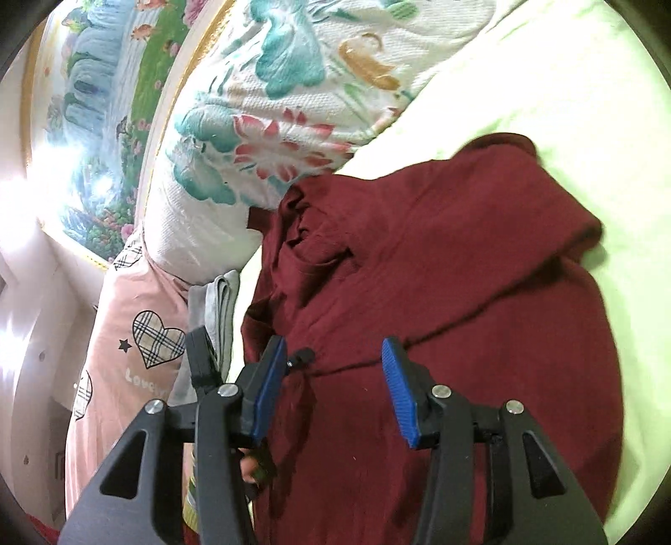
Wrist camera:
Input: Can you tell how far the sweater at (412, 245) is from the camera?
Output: about 8.8 inches
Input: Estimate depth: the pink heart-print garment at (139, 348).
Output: about 22.3 inches
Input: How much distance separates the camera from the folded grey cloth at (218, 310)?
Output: about 23.9 inches
